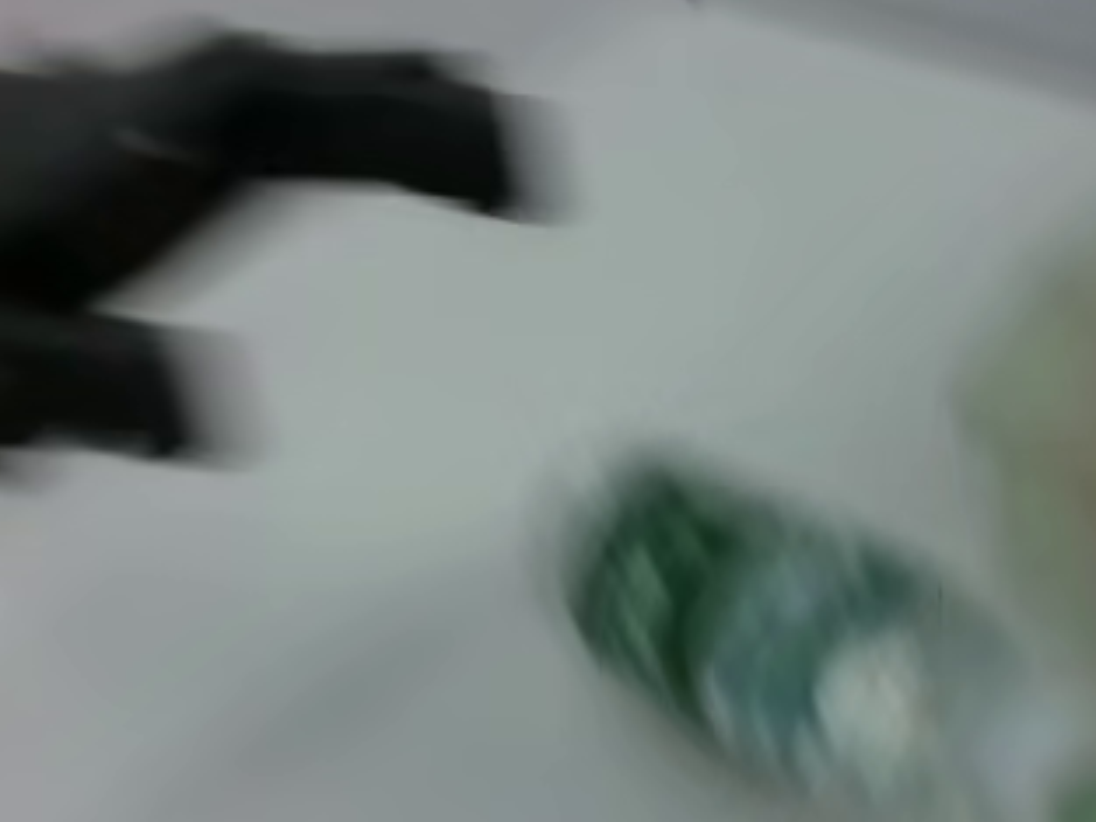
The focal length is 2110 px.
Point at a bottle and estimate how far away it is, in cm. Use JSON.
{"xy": [789, 638], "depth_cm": 46.2}
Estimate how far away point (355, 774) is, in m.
0.565
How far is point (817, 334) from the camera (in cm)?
66.9
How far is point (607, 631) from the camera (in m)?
0.504
